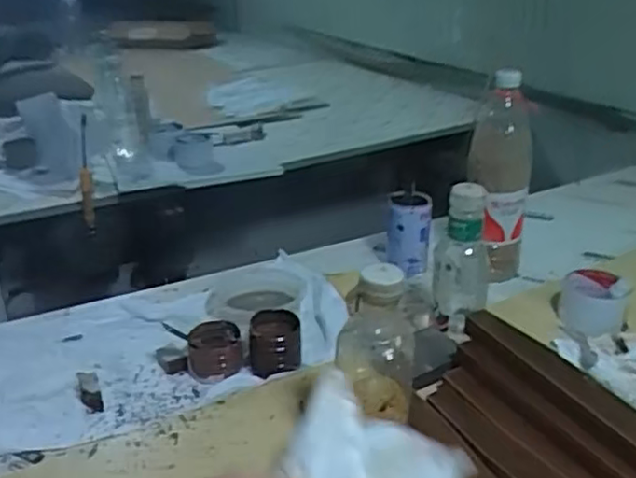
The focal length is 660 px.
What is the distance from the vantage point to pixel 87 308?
92.5 cm

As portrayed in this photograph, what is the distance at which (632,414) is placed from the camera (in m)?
0.618

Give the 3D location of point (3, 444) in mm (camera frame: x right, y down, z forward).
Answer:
(-327, 213, 683)

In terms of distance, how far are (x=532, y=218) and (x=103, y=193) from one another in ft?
2.705

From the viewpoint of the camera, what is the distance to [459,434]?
0.646 m

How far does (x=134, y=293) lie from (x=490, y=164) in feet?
1.825

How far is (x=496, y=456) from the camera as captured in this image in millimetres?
626

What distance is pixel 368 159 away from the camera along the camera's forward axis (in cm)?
174.9

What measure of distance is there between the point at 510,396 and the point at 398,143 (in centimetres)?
116.6

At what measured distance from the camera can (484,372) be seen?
720 millimetres

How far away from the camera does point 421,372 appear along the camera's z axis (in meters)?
0.750

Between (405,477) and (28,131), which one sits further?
(28,131)

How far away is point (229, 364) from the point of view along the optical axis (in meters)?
0.784

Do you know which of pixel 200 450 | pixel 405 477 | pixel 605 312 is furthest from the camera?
pixel 605 312

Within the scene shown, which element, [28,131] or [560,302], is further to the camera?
[28,131]

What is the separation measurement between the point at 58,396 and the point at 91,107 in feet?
2.976

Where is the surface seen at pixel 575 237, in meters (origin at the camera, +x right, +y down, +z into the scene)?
(0.470, -0.003, 1.199)

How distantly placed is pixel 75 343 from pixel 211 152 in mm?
765

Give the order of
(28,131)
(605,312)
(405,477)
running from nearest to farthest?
(405,477)
(605,312)
(28,131)

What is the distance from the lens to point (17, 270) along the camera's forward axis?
4.695 feet

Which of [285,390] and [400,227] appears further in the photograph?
[400,227]

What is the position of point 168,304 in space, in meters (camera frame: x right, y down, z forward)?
(-0.209, 0.092, 0.919)

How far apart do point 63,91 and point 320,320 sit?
94.1 cm
